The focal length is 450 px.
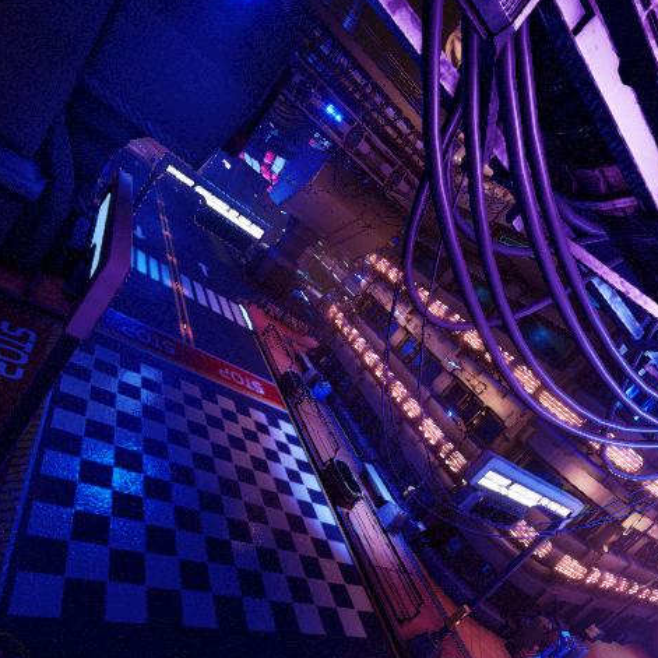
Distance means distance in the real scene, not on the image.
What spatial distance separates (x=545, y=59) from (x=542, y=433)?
17.5 metres

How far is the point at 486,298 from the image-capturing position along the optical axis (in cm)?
2420

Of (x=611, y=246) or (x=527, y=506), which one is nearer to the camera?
(x=611, y=246)

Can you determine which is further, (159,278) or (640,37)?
(159,278)

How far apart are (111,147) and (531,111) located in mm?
19680

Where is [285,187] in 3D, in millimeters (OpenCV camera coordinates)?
(-4046, -13098, 42604)

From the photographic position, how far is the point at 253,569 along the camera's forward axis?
1293 centimetres

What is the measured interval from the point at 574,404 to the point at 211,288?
3079 centimetres

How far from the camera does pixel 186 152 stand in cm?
1928

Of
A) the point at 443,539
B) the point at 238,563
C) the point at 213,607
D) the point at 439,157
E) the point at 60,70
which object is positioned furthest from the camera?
the point at 443,539

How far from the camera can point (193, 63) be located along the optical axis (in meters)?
15.7

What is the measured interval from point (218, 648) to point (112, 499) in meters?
4.65

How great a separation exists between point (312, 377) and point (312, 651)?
1810cm

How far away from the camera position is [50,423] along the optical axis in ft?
41.5

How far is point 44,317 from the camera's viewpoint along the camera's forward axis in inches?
661

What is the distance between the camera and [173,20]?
1468 centimetres

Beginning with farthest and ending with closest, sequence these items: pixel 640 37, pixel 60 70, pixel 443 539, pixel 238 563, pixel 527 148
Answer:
pixel 443 539
pixel 60 70
pixel 238 563
pixel 527 148
pixel 640 37

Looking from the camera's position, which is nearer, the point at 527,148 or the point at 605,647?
the point at 527,148

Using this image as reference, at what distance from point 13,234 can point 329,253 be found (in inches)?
2320

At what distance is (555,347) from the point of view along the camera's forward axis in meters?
20.1

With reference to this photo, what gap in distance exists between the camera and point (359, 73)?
3251 centimetres

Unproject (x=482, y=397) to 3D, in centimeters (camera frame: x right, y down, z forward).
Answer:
(720, 326, 2077)

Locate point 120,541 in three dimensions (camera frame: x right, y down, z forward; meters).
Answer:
(-5.17, 5.30, 10.89)
